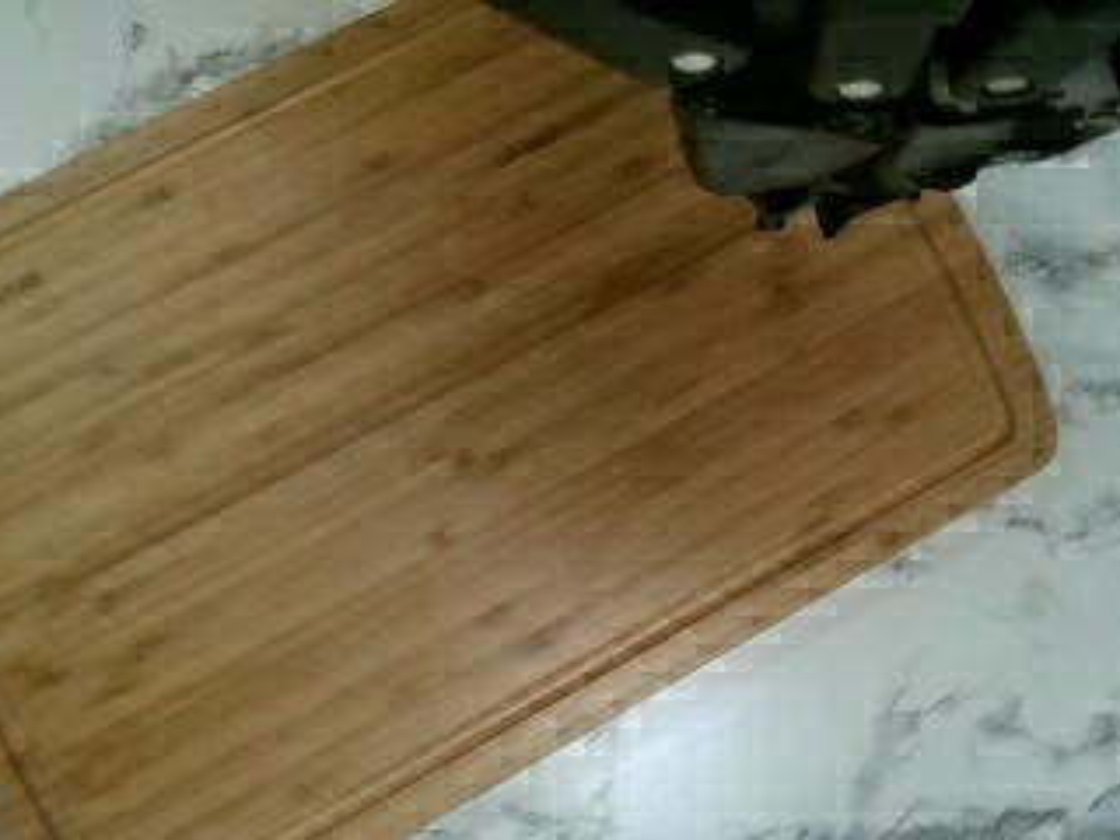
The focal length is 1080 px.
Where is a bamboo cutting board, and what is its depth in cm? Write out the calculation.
Position in the image: (379, 428)
Opposite edges: (256, 76), (583, 730)
Apparent size = √((583 - 256)² + (730 - 76)²) = 731 px
Physical size ≈ 29.2 cm
Depth = focal length × physical size / apparent size = 1080 × 29.2 / 731 = 43.1 cm
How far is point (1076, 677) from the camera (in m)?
0.41
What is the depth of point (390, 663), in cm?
39.3
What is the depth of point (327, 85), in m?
0.44
